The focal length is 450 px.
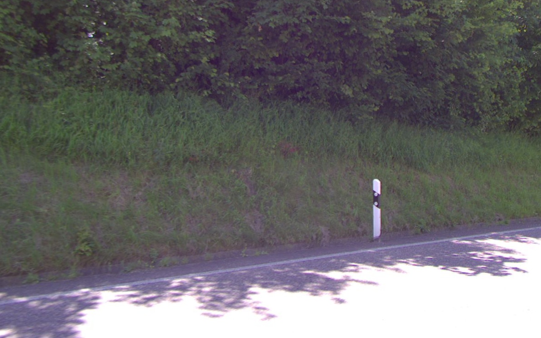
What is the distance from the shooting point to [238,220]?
758cm

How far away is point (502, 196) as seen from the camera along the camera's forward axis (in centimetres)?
1215

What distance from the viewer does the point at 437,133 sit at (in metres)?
13.7

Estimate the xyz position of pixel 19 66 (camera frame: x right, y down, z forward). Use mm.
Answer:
(-4672, -1839, 8418)

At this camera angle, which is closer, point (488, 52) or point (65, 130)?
point (65, 130)

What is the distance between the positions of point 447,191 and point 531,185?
411cm

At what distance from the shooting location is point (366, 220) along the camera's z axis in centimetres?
894

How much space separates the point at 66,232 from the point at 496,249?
21.4 feet

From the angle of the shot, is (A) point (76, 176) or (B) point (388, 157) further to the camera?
(B) point (388, 157)

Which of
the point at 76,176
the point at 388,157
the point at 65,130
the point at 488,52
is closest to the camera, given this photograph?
the point at 76,176

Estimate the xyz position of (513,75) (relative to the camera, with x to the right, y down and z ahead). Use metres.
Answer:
(9.07, -3.35, 16.55)

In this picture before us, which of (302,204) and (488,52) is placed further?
(488,52)

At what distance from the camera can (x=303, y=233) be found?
8.03 metres

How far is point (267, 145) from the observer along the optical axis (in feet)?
31.5

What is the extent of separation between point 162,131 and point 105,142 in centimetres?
119

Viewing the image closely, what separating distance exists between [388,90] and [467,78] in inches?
125

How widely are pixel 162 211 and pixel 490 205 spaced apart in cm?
865

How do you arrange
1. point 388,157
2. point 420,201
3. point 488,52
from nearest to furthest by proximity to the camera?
point 420,201
point 388,157
point 488,52

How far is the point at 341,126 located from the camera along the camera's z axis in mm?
11363

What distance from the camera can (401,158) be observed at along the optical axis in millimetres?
11557

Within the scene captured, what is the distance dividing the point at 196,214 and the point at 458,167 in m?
8.63

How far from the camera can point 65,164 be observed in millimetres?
7005

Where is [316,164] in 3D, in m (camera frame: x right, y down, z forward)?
(1.01, -0.09, 9.93)
